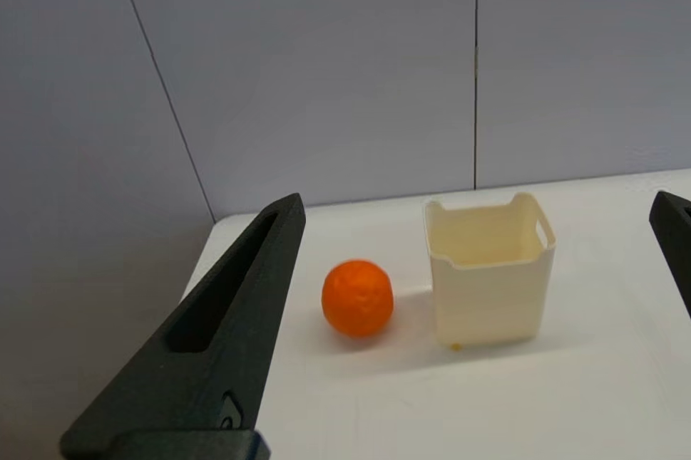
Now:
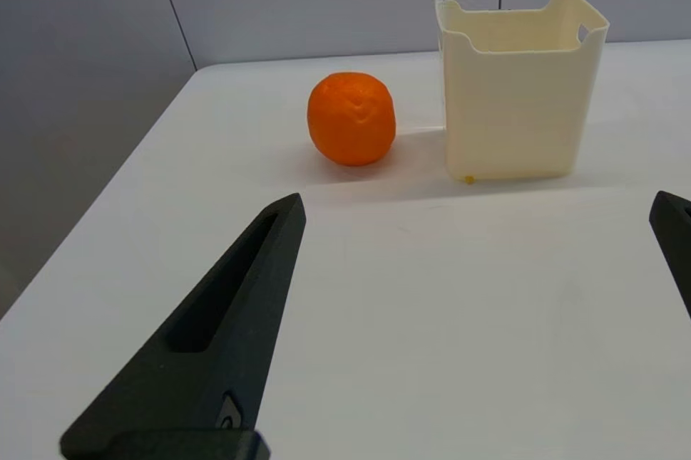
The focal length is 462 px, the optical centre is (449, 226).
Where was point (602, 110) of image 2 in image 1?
[563, 261]
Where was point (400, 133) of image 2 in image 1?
[396, 295]
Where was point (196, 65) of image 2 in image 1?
[214, 216]
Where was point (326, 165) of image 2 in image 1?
[335, 335]
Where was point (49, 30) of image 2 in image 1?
[91, 200]
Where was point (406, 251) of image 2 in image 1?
[407, 426]
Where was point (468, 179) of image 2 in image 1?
[455, 347]
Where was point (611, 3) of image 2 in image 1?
[569, 151]
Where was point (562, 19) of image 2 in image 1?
[524, 212]
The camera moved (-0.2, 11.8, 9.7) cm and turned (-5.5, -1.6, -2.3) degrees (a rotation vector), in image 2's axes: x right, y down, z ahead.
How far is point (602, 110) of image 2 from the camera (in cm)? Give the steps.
In image 1: (563, 261)
Lens distortion: small
With the camera's turn undone = (563, 261) rotated by (5.5, 1.6, 2.3) degrees = (576, 222)
Shift in y = 222 - 110 = 112 px
Pixels from centre = 222 - 226 = -4 px
Depth = (focal length × move down - pixels from centre × move ahead) / shift = (462 × 11.8 - (-4) × 9.7) / 112 = (5451.6 - (-38.8)) / 112 = 5490.4 / 112 = 49.0 cm
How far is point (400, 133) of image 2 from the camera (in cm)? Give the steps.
In image 1: (396, 295)
Lens distortion: small
With the camera's turn undone = (396, 295) rotated by (5.5, 1.6, 2.3) degrees = (408, 248)
Shift in y = 248 - 133 = 115 px
Pixels from centre = 248 - 226 = 22 px
Depth = (focal length × move down - pixels from centre × move ahead) / shift = (462 × 11.8 - 22 × 9.7) / 115 = (5451.6 - 213.4) / 115 = 5238.2 / 115 = 45.5 cm
